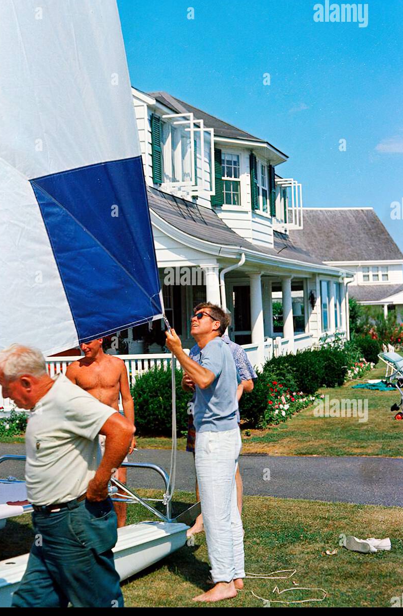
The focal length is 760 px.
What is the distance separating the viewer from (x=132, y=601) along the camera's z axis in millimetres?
5303

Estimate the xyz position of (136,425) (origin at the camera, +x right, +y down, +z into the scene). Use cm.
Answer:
(-108, 195, 1263)

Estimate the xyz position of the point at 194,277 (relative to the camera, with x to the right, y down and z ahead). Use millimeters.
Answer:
(-152, -682, 16838)

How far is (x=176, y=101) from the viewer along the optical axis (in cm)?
2069

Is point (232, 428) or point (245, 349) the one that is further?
point (245, 349)

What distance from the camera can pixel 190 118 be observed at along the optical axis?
1711cm

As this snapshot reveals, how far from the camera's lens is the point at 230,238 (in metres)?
17.0

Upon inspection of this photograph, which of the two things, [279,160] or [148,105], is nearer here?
[148,105]

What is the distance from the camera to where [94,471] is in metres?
3.68

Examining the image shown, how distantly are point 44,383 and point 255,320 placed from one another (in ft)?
46.3

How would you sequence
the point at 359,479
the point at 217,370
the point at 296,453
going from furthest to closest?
the point at 296,453 → the point at 359,479 → the point at 217,370

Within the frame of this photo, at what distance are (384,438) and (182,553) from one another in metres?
6.30

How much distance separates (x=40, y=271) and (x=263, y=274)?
1643 cm

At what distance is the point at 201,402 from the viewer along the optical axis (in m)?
5.34

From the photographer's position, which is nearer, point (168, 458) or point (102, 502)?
point (102, 502)

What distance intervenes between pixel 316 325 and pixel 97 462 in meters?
22.2

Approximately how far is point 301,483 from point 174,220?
7.34 meters

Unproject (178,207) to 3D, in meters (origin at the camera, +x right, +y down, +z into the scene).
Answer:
(-0.50, -2.23, 16.83)

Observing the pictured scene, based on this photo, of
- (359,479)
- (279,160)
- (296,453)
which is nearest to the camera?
(359,479)

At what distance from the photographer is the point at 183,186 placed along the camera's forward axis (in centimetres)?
1708

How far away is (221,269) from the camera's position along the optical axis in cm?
1658

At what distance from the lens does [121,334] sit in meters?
17.4

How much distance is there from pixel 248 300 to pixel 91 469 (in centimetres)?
1983
